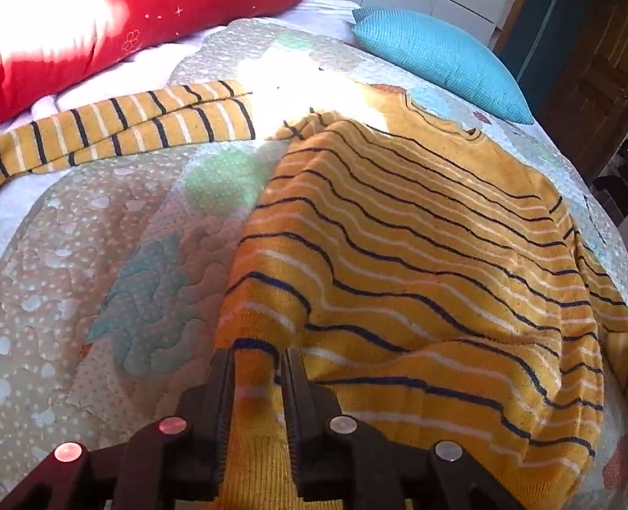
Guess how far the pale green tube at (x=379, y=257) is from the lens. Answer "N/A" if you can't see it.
N/A
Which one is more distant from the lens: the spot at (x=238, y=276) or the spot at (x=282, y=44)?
The spot at (x=282, y=44).
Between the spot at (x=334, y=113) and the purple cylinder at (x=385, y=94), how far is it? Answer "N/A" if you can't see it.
N/A
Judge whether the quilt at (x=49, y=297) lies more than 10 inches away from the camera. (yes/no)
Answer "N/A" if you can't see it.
No.
